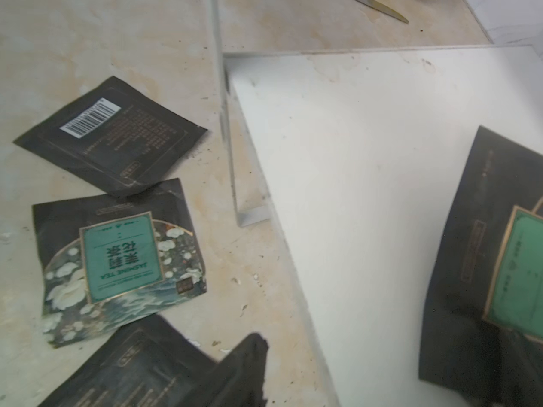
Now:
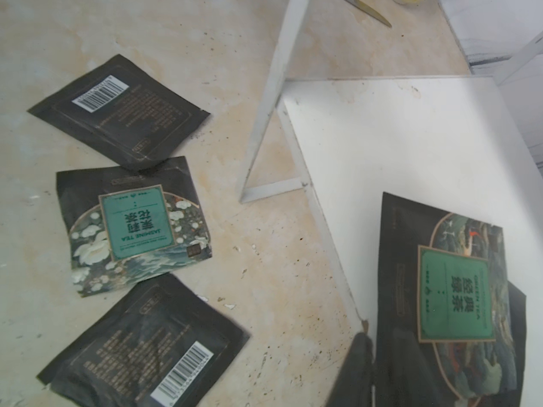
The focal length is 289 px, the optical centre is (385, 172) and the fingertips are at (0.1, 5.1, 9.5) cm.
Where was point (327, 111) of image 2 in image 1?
[299, 94]
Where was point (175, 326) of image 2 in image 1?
[159, 381]
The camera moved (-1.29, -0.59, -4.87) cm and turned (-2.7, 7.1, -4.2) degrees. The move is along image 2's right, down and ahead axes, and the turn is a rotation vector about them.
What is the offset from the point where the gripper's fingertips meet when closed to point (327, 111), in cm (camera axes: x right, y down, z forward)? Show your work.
Same point in image 1: (299, 94)
Lens distortion: small
Without the rotation = (299, 94) rotated by (2.7, -7.1, 4.2) degrees = (264, 67)
Parallax in x = 264 − 327 = -63 px
Pixels from centre = 264 − 385 = -121 px
Depth = (focal length × move right − pixels from centre × move ahead) ÷ parallax = (289 × (-1.29) − (-121) × (-4.87)) ÷ (-63) = (-372.81 − 589.27) ÷ (-63) = -962.08 ÷ (-63) = 15.3 cm
Right of the camera ≈ -3.0 cm
Down from the camera ≈ -3.0 cm
Offset = (right, down, depth) − fingertips = (-3.0, -3.0, 15.3) − (0.1, 5.1, 9.5) = (-3.1, -8.1, 5.8) cm
Between the fingers? no
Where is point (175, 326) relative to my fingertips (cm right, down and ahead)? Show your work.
Same point in image 1: (159, 381)
Lens distortion: small
Without the rotation = (159, 381) rotated by (2.7, -7.1, 4.2) degrees = (88, 364)
Parallax in x = 88 − 175 = -87 px
Pixels from centre = 88 − 385 = -297 px
Depth = (focal length × move right − pixels from centre × move ahead) ÷ parallax = (289 × (-1.29) − (-297) × (-4.87)) ÷ (-87) = (-372.81 − 1446.39) ÷ (-87) = -1819.2 ÷ (-87) = 20.9 cm
Right of the camera ≈ -15.2 cm
Down from the camera ≈ 10.3 cm
Offset = (right, down, depth) − fingertips = (-15.2, 10.3, 20.9) − (0.1, 5.1, 9.5) = (-15.3, 5.2, 11.4) cm
Between the fingers? no
